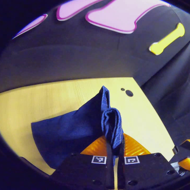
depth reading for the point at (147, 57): 29.7 cm
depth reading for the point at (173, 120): 46.5 cm
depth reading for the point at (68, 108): 31.2 cm
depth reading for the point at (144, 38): 18.7 cm
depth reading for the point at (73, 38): 15.7 cm
